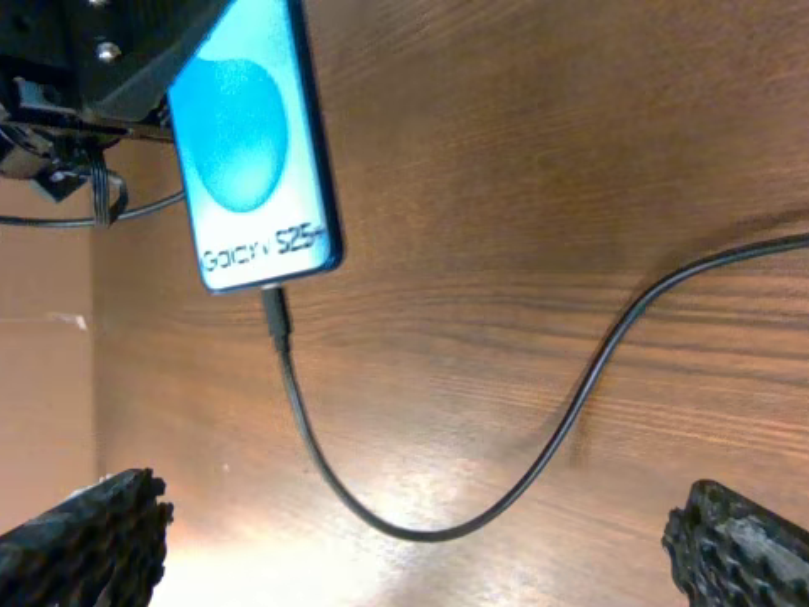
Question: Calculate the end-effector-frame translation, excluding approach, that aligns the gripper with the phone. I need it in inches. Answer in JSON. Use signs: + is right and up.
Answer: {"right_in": -2.4, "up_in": 1.6}

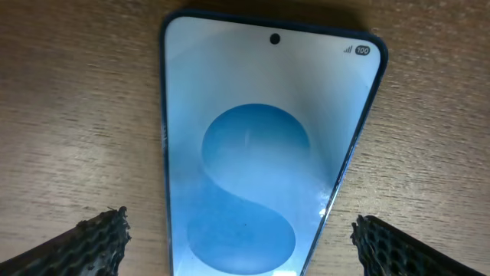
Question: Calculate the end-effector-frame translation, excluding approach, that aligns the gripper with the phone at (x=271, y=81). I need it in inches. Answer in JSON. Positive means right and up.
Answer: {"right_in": 0.4, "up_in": 2.0}

